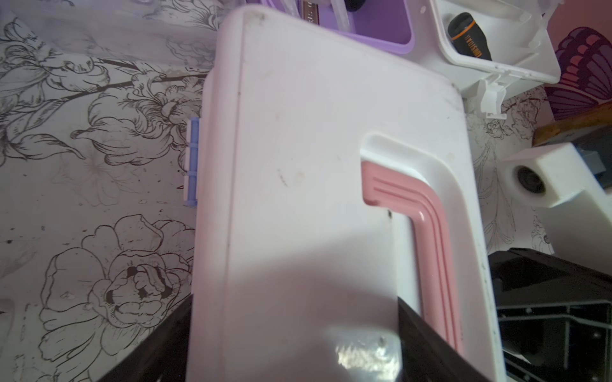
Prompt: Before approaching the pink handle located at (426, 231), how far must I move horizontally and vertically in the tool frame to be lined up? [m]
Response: 0.058 metres right, 0.028 metres up

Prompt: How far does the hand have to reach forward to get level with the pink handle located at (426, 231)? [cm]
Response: Roughly 1.5 centimetres

